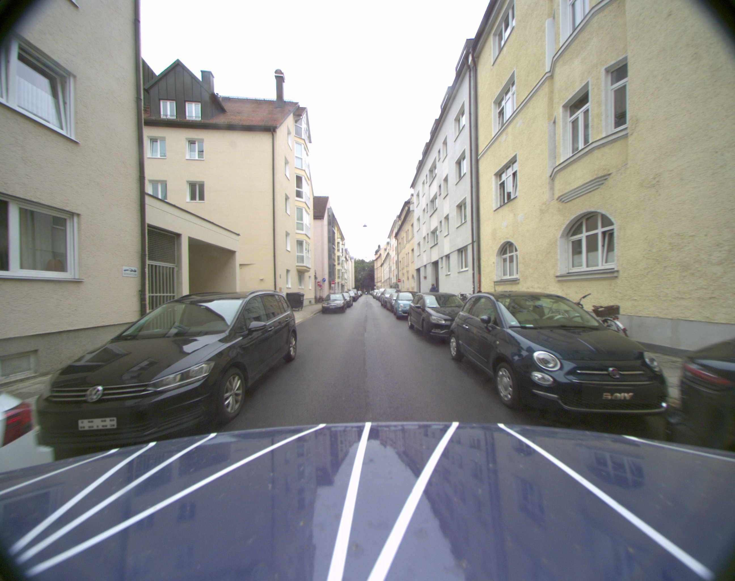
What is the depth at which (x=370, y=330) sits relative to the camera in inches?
427

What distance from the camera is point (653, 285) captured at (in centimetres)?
518

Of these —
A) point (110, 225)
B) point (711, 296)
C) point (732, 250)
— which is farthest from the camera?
point (110, 225)

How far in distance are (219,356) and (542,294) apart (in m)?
9.28

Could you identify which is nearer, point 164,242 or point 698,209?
point 698,209

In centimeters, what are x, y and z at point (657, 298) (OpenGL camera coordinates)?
(572, -9, -513)

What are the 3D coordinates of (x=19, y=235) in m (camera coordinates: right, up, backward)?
(-6.32, 1.04, -4.66)

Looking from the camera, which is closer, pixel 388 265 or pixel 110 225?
pixel 110 225

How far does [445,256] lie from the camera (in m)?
18.8

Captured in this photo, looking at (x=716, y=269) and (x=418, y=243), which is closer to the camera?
(x=716, y=269)

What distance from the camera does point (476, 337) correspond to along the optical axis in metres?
4.30

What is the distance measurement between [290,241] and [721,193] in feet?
64.6

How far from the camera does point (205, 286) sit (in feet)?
37.5

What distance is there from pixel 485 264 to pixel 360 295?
54.5m

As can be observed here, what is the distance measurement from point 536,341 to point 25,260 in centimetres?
871

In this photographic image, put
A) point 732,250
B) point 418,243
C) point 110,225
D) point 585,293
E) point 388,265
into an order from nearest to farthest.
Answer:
point 732,250, point 110,225, point 585,293, point 418,243, point 388,265

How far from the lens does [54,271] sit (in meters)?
5.02

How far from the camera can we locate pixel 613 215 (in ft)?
19.6

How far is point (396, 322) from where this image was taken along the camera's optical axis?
44.0 ft

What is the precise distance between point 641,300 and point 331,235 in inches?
1560

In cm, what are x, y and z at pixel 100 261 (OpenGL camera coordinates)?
(-582, 70, -560)

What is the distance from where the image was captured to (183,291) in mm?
8130

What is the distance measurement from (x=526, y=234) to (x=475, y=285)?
4.58 metres
